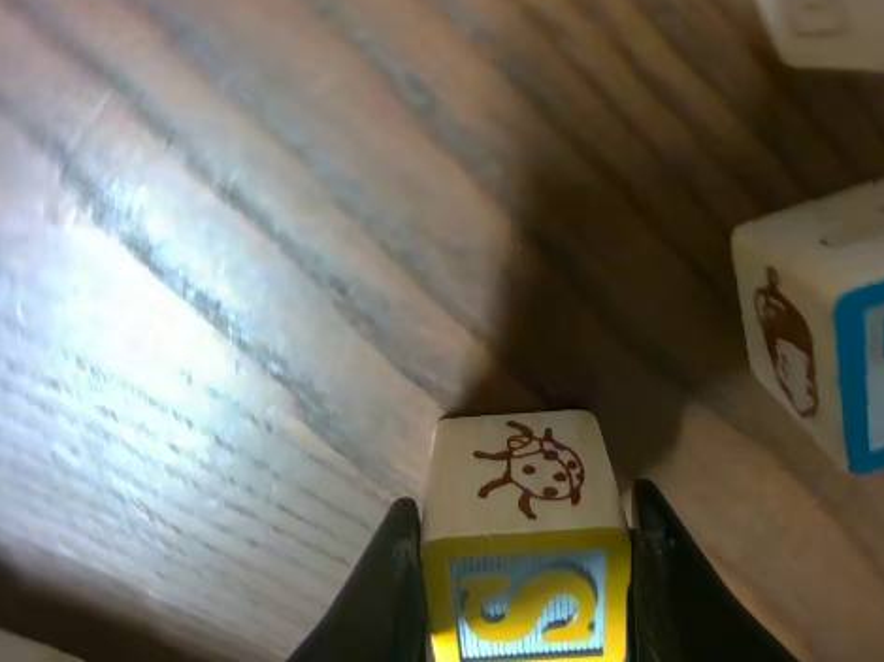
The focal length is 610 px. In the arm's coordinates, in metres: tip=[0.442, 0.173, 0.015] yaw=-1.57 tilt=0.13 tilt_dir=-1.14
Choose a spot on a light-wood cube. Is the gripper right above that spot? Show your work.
Light-wood cube: at (524, 530)
Going straight down, the gripper lands at: (503, 544)
Error right in the image ~ 0.002 m
Error up in the image ~ 0.010 m
Image right, in the arm's axes = (cos(yaw), sin(yaw)) = (cos(-1.57), sin(-1.57)) = (0.001, -1.000)
Image up, in the arm's axes = (-sin(yaw), cos(yaw)) = (1.000, 0.001)
Move = error right * image right + error up * image up = 0.002 * (0.001, -1.000) + 0.010 * (1.000, 0.001) = (0.010, -0.002) m
Goal = tip + move = (0.442, 0.173) + (0.010, -0.002) = (0.452, 0.171) m
Length of the move = sqrt(0.010**2 + (-0.002)**2) = 0.010 m
Lined up (within 0.02 m)? 0.010 < 0.02, so yes
